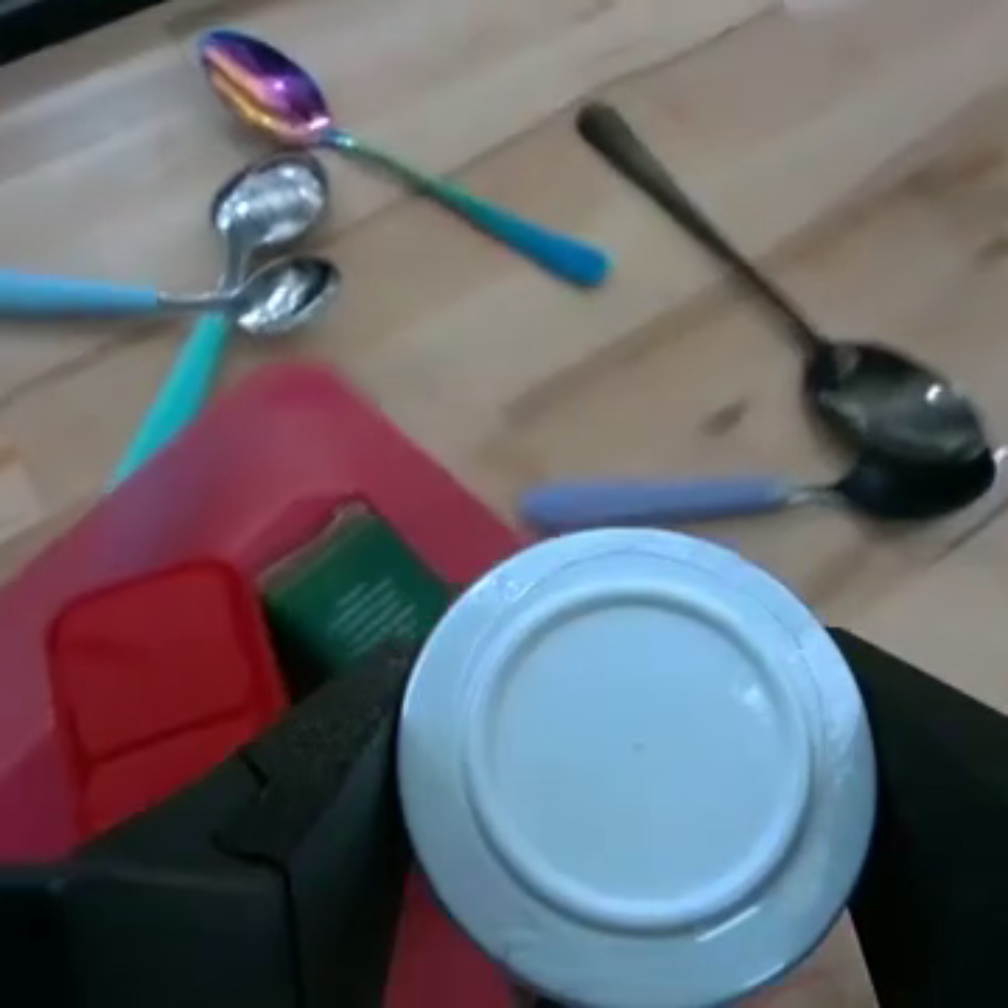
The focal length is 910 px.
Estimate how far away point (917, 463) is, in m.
0.31
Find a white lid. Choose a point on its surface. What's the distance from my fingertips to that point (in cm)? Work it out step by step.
Where the fingertips would meet: at (607, 671), depth ≈ 11.0 cm
White lid: at (637, 757), depth ≈ 8.1 cm
Forward = object depth - fingertip depth = 8.1 - 11.0 = -2.9 cm
Right of the fingertips ≈ 0.0 cm
Down from the fingertips ≈ 0.3 cm
Distance = √(forward² + right² + down²) = √((-2.9)² + 0.0² + 0.3²) = 2.9 cm
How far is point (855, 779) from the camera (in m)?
0.09
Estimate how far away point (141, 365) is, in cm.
31.5
